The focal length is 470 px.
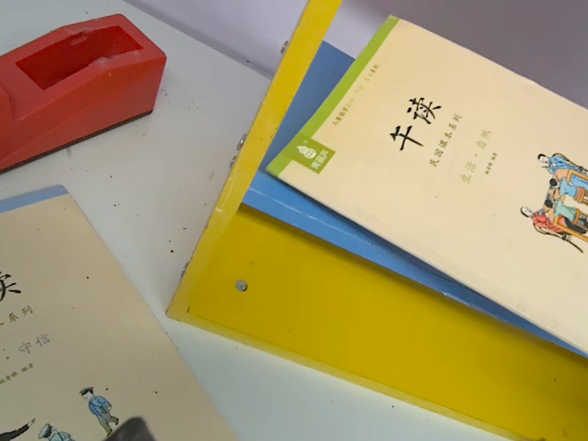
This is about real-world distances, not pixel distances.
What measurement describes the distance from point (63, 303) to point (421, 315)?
297 mm

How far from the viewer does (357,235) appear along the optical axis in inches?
11.19

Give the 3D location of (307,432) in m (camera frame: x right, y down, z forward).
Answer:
(0.014, 0.144, 0.365)

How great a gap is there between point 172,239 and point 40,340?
110 mm

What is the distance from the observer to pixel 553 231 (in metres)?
0.259

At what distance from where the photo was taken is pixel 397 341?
0.432m

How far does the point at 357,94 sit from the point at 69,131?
23.8 cm

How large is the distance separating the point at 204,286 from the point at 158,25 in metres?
0.326

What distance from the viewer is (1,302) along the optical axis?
342mm

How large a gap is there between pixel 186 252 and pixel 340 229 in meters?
0.173

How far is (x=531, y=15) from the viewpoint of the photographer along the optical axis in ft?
1.672

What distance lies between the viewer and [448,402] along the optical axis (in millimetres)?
414

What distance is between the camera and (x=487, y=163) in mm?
281

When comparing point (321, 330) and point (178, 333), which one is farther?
point (321, 330)

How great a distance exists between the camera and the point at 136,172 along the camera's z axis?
43.8 centimetres

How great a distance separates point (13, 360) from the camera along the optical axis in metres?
0.327

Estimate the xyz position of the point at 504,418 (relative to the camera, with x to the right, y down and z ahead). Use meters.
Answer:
(0.198, 0.172, 0.427)

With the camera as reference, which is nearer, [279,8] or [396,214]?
[396,214]

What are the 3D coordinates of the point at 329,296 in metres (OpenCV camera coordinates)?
(0.035, 0.062, 0.430)

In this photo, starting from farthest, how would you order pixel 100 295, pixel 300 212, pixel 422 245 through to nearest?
pixel 100 295 → pixel 300 212 → pixel 422 245

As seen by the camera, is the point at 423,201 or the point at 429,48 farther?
the point at 429,48

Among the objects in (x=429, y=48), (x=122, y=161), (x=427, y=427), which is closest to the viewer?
(x=429, y=48)

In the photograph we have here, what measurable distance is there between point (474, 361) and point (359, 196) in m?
0.268
